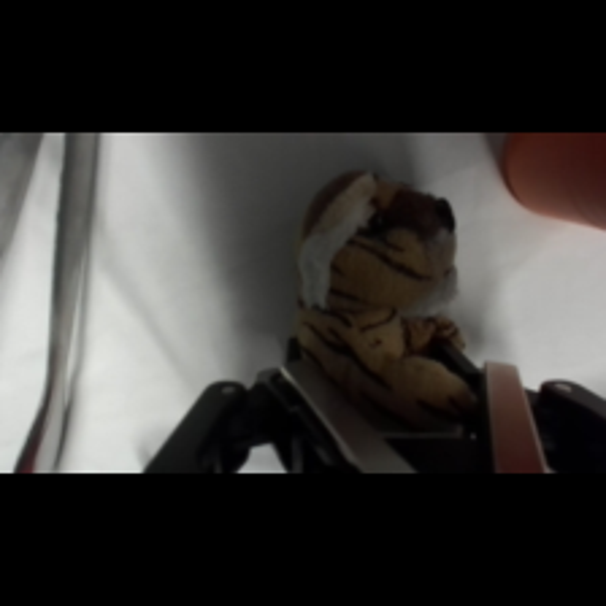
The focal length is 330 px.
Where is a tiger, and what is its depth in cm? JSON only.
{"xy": [374, 255], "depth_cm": 10.4}
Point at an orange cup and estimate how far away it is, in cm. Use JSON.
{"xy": [561, 174], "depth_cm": 11.4}
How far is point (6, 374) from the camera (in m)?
0.175
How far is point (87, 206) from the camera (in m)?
0.152
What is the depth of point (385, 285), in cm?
10.5
